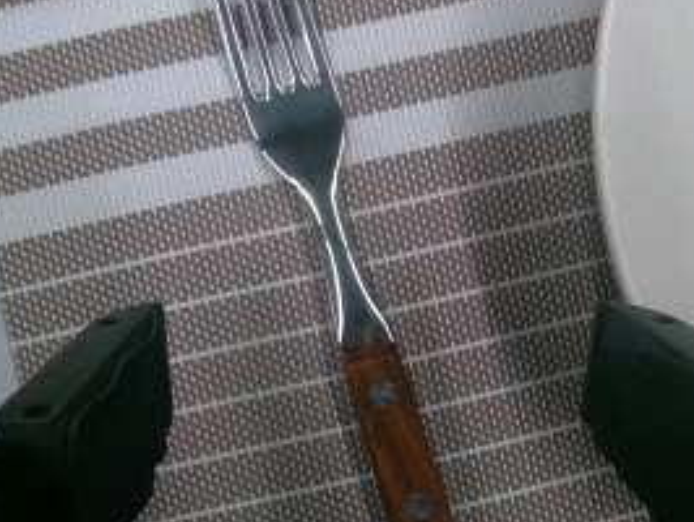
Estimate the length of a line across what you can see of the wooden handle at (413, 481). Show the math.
Actual size ~ 1.4 cm
Endpoints: (383, 492), (437, 474)
Size in the image = sqrt((437 - 383)**2 + (492 - 474)**2) = 57 px
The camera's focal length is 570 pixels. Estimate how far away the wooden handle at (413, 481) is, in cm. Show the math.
Depth = focal length * actual size / size in the image = 570 * 1.4 / 57 = 14.0 cm
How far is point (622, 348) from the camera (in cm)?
8.7
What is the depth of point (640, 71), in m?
0.109
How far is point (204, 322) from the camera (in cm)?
14.0
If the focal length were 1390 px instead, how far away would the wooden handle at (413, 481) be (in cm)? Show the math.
Depth = focal length * actual size / size in the image = 1390 * 1.4 / 57 = 34.1 cm
